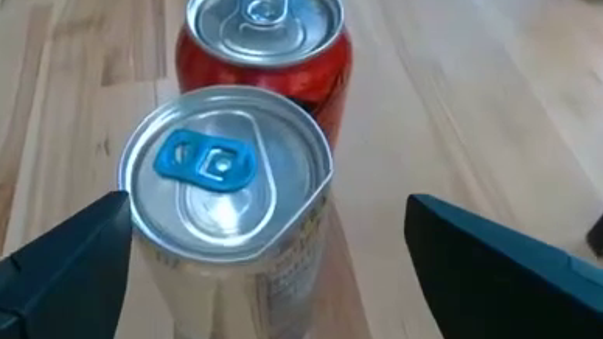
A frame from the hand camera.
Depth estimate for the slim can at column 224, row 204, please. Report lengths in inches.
4.8 in

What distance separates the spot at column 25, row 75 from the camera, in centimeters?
31.6 cm

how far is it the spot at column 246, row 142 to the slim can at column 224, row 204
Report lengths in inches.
0.8 in

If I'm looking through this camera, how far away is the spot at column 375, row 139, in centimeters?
29.9 cm

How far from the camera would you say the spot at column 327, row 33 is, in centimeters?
16.9 cm

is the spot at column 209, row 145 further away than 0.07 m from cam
yes

